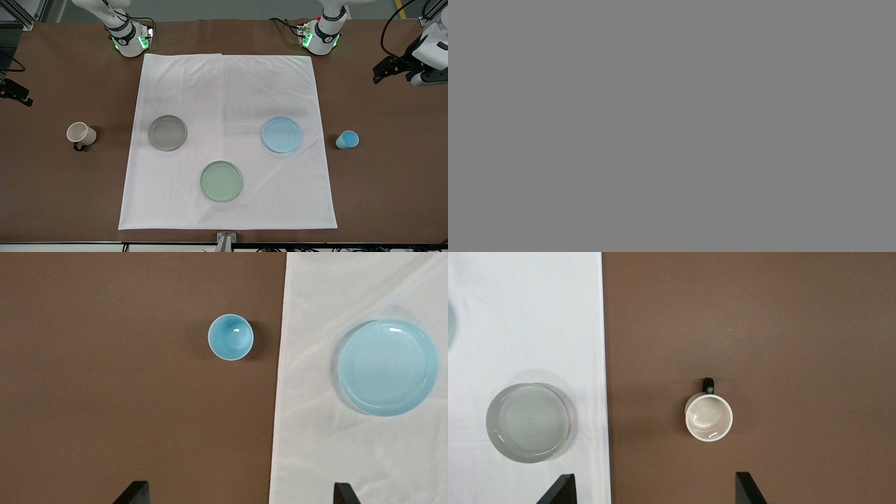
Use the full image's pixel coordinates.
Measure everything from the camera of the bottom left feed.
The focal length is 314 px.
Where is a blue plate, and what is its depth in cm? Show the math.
Pixel: (387, 367)
Edges: (350, 404), (423, 331)
Apparent size = sqrt((423 - 350)^2 + (404 - 331)^2) = 103 px
True size: about 19.0 cm
Depth = focal length * true size / apparent size = 314 * 19.0 / 103 = 57.9 cm
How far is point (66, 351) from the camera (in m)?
0.626
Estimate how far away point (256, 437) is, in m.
0.638
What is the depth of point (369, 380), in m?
0.601
